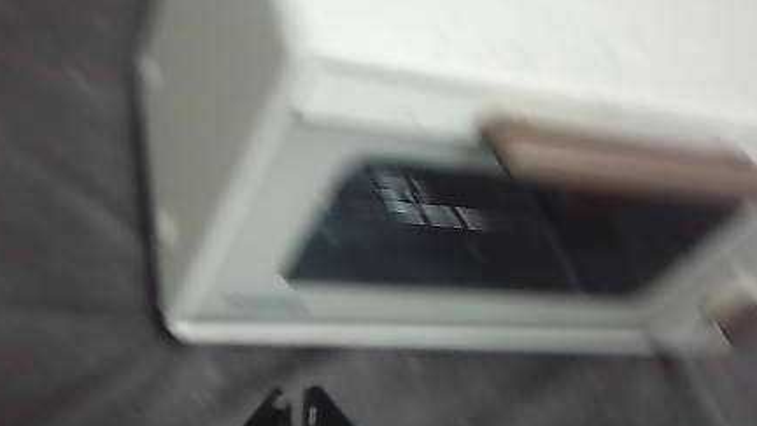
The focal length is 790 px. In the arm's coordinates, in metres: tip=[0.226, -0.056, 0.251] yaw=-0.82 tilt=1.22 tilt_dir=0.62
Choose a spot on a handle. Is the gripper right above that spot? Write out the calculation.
Handle: at (544, 155)
Spot straight below the gripper: below the picture
Offset right in the picture: about 0.102 m
Offset up in the picture: about 0.144 m
Picture right, in the arm's axes = (cos(yaw), sin(yaw)) = (cos(-0.82), sin(-0.82)) = (0.682, -0.731)
Picture up, in the arm's axes = (-sin(yaw), cos(yaw)) = (0.731, 0.682)
Move = offset right * picture right + offset up * picture up = 0.102 * (0.682, -0.731) + 0.144 * (0.731, 0.682) = (0.175, 0.024) m
Target = tip + move = (0.226, -0.056) + (0.175, 0.024) = (0.401, -0.032) m
Distance to move = sqrt(0.175^2 + 0.024^2) = 0.177 m
Lined up (within 0.02 m)? 0.177 >= 0.02, so no
